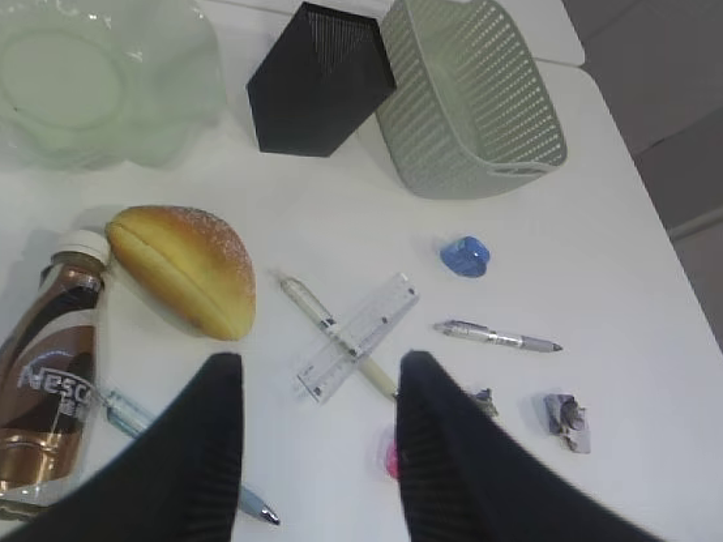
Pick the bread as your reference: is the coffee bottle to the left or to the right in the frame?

left

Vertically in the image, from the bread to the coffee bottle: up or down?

down

